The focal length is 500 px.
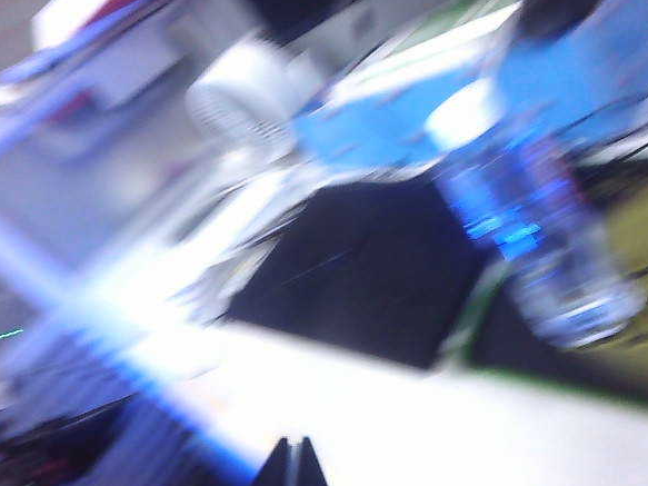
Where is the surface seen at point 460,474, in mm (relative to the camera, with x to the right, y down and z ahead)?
(85, 144, 313)

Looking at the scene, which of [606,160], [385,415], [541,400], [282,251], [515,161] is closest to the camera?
[515,161]

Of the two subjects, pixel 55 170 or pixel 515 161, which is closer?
pixel 515 161

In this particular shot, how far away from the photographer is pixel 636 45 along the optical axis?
0.459 m

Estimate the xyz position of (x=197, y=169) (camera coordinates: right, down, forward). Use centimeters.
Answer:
(-31.0, -18.0, 125.2)

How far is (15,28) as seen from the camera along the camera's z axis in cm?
114.1

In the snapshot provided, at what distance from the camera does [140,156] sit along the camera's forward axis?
1.191 meters

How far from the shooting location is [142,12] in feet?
3.616

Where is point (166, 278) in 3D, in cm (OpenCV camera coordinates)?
(-27.5, 6.2, 89.2)

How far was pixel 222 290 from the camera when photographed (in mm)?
706

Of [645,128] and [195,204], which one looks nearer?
[645,128]

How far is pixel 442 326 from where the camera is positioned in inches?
15.34

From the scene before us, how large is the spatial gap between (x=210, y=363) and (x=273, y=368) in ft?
0.361

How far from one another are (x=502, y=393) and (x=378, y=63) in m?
0.465

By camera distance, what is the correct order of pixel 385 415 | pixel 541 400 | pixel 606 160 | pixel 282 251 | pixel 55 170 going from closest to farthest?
1. pixel 541 400
2. pixel 385 415
3. pixel 606 160
4. pixel 282 251
5. pixel 55 170

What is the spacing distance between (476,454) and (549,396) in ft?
0.195

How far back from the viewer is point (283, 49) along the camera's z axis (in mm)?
832

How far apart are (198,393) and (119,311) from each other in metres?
0.425

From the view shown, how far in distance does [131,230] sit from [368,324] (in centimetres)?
89.7

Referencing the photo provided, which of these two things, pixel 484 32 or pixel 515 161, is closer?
pixel 515 161

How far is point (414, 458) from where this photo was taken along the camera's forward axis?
0.340 metres

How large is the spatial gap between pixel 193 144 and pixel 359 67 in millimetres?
652

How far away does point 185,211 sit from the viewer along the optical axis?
1174 millimetres
